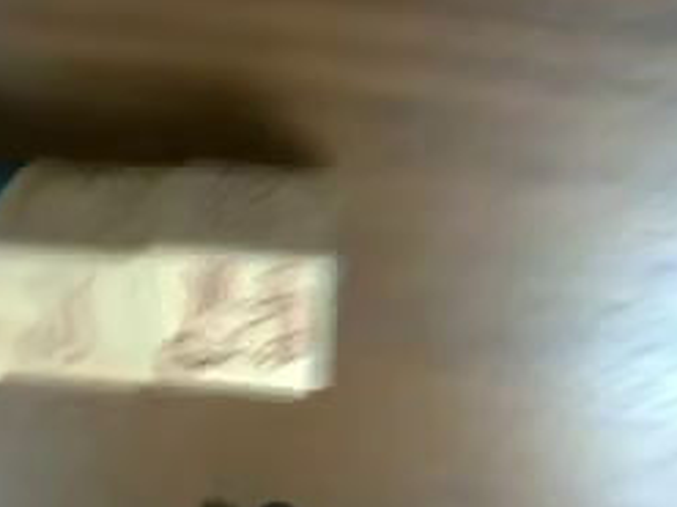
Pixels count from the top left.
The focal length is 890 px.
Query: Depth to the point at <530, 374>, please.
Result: 19.3 centimetres.
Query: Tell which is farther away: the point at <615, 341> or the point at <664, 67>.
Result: The point at <615, 341>.
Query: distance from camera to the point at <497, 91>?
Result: 15.8 centimetres.
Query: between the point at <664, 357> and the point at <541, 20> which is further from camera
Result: The point at <664, 357>.
